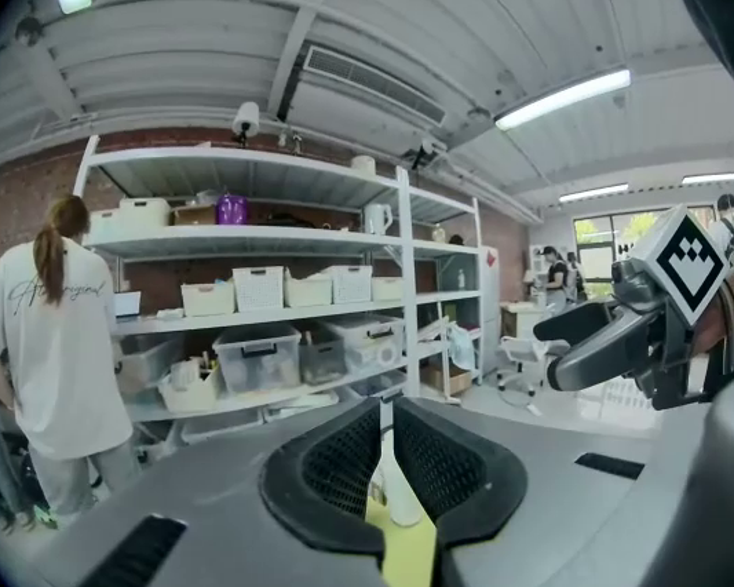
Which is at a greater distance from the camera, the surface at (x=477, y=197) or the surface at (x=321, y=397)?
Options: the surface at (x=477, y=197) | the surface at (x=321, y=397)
the surface at (x=477, y=197)
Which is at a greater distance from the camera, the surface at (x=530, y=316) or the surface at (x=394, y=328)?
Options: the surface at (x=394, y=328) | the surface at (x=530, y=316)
the surface at (x=530, y=316)
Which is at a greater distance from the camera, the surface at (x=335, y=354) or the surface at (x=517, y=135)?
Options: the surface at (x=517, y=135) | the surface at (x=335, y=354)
the surface at (x=517, y=135)
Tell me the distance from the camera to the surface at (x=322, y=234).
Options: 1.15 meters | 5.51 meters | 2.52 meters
1.15 meters
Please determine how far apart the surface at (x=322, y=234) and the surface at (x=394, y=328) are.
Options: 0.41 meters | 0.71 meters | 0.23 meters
0.71 meters
